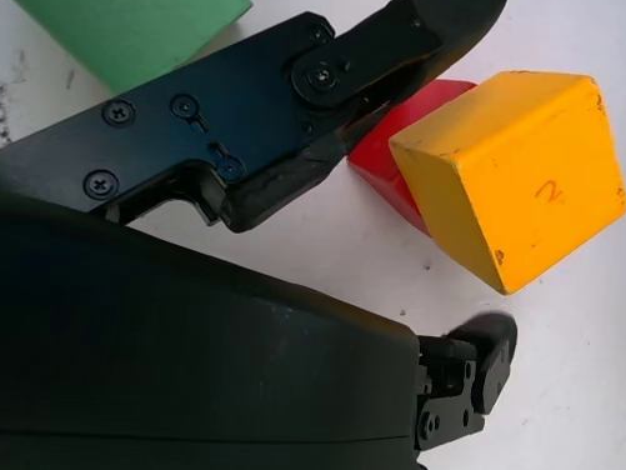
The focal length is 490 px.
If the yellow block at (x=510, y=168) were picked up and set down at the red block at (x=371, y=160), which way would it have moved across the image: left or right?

Left

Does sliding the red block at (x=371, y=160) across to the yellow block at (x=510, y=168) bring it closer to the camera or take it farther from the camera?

Closer

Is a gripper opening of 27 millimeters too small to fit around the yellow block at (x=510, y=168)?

Yes

